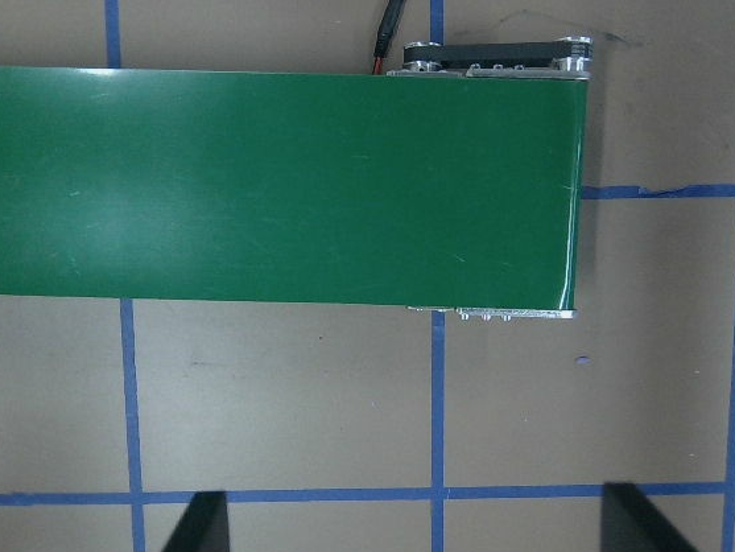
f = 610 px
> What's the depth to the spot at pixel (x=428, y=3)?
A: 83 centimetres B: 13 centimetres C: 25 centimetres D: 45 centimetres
D
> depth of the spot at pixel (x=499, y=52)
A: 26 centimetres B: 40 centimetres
B
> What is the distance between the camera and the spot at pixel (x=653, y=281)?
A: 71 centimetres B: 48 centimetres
B
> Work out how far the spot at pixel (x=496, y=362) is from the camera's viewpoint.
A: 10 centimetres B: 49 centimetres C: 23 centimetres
B
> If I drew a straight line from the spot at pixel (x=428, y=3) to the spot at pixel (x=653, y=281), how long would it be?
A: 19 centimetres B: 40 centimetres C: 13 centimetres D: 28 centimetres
D
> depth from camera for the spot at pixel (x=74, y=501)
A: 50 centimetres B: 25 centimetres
A
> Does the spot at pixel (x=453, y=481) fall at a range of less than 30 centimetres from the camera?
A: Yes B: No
B
